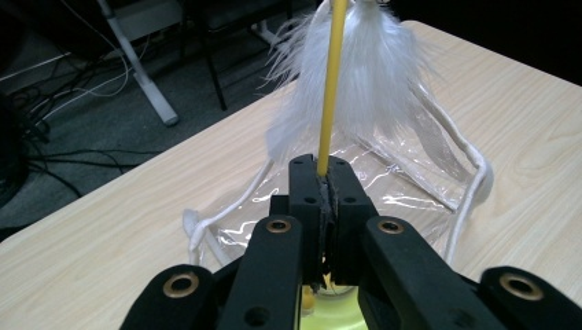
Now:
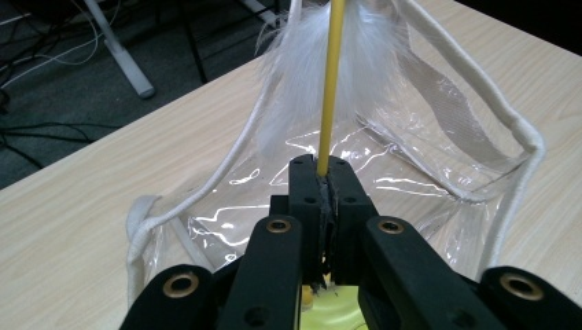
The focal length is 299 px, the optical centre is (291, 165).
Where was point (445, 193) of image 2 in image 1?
[442, 207]
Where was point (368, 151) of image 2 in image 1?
[373, 172]
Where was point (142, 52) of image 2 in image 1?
[167, 84]
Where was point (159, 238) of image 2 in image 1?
[194, 248]
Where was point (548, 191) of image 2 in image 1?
[538, 205]
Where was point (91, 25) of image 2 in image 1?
[122, 60]
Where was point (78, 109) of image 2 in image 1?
[109, 136]
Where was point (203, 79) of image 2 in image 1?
[223, 106]
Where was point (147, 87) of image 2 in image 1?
[172, 115]
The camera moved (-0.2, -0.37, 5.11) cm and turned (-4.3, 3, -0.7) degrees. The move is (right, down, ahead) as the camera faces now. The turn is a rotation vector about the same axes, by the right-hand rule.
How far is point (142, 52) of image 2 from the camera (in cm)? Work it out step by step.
Match in image 1: (167, 84)
Lens distortion: small
Without the rotation = (167, 84) rotated by (4.3, -3, 0.7) degrees = (146, 55)
Shift in x = 146 - 142 = 4 px, too small to triangulate
Depth by eye ≈ 150.9 cm
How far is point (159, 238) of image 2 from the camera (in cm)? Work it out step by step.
Match in image 1: (194, 248)
Lens distortion: small
Without the rotation = (194, 248) rotated by (4.3, -3, 0.7) degrees = (177, 224)
Shift in x = 177 - 159 = 18 px
Pixels from centre = 177 - 291 = -114 px
Depth = (focal length * move right - pixels from centre * move ahead) / shift = (299 * (-0.2) - (-114) * 5.11) / 18 = (-59.8 - (-582.54)) / 18 = 522.74 / 18 = 29.0 cm
